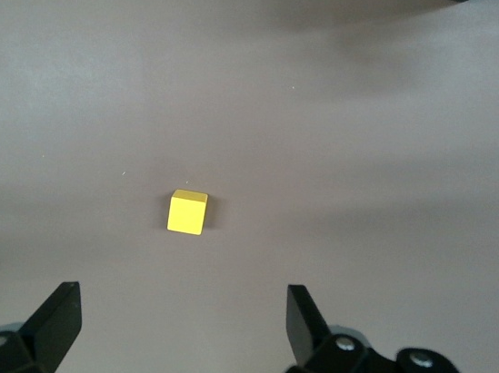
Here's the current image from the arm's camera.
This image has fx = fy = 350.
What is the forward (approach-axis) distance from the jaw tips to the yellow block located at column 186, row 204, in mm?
330 millimetres.
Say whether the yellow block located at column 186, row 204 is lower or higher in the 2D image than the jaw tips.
Higher.
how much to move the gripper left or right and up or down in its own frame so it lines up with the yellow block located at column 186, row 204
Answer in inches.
0.8 inches left, 1.3 inches down.
